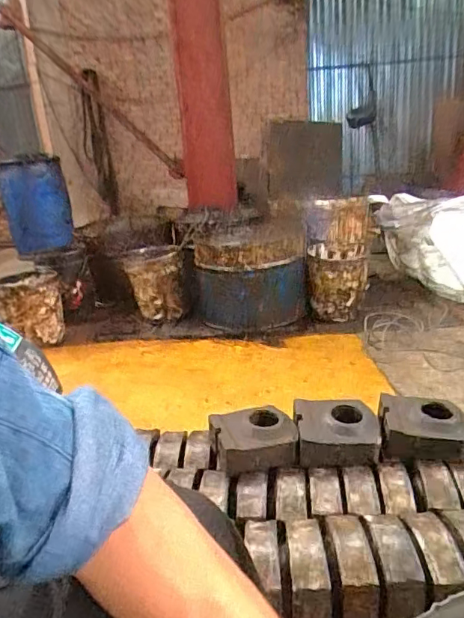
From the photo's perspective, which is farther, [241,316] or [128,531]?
[241,316]

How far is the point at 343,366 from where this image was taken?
2039mm

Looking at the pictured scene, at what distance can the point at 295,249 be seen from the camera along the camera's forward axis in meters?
2.342

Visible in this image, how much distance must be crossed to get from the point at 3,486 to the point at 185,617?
149 mm

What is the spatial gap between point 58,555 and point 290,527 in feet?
2.312

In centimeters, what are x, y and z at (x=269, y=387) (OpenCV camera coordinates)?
(15.0, 31.0, 190.8)

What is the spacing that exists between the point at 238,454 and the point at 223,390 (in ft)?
2.831

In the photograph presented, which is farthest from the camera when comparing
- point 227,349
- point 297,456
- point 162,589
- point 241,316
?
point 241,316

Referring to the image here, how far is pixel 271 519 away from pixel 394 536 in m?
0.236

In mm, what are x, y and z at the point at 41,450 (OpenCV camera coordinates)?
(-116, 86, 294)

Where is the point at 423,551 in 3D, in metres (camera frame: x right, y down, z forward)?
(0.342, 0.433, 0.859)

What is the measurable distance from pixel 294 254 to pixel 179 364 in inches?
30.37

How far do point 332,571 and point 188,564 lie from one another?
0.629 m

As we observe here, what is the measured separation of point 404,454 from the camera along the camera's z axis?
3.548 ft

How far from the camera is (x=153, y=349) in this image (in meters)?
2.328

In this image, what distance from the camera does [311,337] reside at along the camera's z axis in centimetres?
238.3

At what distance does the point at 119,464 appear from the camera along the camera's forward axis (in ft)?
1.078

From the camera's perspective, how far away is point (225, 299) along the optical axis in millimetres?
2495

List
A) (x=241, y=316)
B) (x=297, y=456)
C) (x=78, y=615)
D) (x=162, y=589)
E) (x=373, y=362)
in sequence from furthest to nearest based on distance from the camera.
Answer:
1. (x=241, y=316)
2. (x=373, y=362)
3. (x=297, y=456)
4. (x=78, y=615)
5. (x=162, y=589)

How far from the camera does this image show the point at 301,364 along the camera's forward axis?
6.868 ft

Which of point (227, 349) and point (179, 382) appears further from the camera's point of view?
point (227, 349)

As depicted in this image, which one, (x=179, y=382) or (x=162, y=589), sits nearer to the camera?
(x=162, y=589)

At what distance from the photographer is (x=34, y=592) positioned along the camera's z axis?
37.4cm
